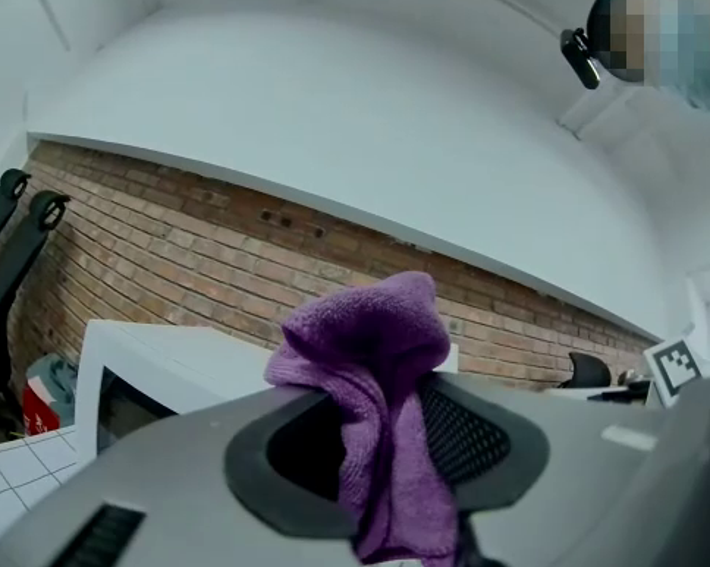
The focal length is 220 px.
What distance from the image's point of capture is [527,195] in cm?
72.8

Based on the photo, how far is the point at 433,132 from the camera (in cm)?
72.2

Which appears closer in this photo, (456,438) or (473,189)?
(456,438)

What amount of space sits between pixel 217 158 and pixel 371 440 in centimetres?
81.7

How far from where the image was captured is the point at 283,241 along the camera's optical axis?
0.71m

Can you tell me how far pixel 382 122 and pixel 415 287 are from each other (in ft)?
2.78

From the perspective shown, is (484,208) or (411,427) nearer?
(411,427)

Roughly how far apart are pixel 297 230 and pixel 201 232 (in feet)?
1.11

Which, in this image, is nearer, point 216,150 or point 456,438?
point 456,438

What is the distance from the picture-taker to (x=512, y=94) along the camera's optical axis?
0.92 m

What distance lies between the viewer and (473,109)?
80.3 cm

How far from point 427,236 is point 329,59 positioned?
985 mm

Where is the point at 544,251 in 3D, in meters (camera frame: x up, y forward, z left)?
(0.113, 0.681, -0.736)

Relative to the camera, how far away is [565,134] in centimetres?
93.5

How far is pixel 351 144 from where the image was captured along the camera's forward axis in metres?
0.66

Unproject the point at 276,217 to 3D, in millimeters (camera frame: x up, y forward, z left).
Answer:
(221, 724, 271)

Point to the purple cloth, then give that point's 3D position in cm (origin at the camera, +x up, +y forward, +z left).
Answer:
(371,383), at (-4.5, 9.7, -0.7)

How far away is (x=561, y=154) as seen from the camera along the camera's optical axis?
0.86 metres
